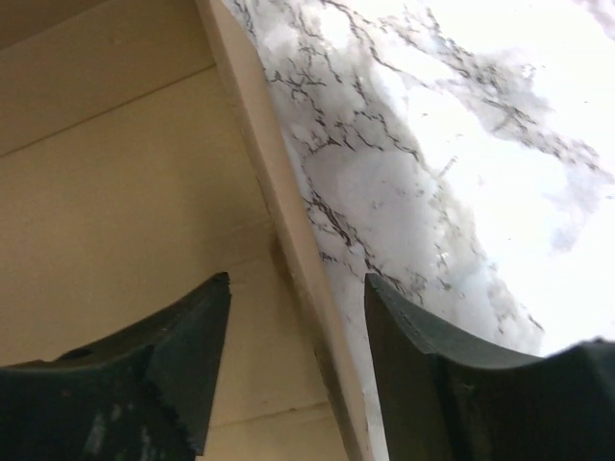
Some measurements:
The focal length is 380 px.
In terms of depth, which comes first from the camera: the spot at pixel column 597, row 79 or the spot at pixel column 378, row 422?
the spot at pixel column 597, row 79
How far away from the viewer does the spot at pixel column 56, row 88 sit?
0.181 m
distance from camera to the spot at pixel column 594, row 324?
0.168 m
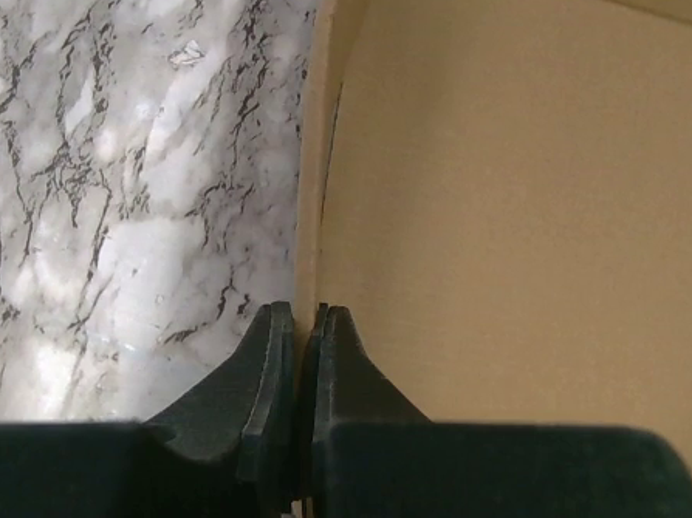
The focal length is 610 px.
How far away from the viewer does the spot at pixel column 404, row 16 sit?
0.218 m
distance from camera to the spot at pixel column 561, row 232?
0.221 m
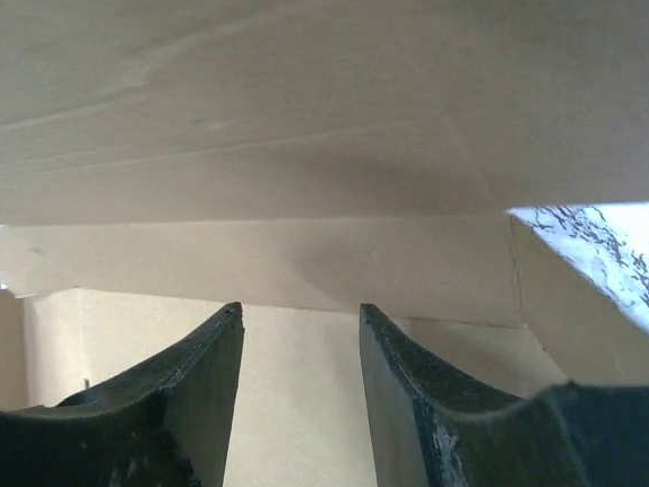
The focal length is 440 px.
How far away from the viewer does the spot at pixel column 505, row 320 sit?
0.164 m
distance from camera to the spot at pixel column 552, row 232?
0.155 m
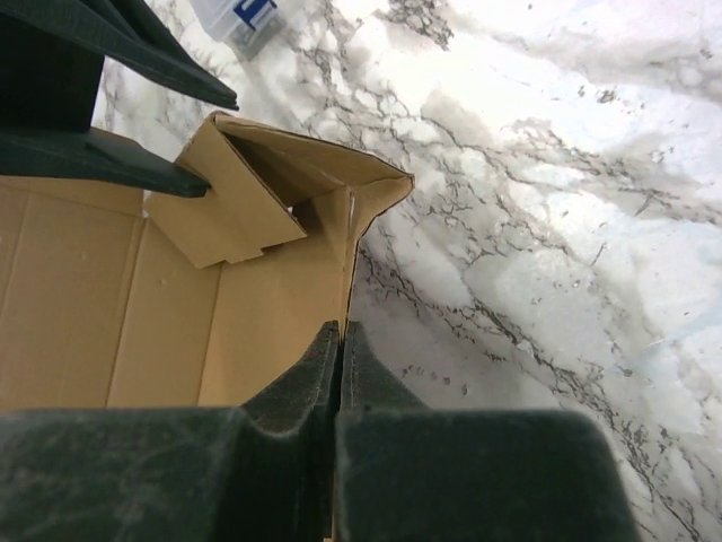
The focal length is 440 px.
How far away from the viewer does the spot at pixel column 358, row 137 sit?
0.300 m
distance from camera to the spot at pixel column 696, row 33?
0.210 m
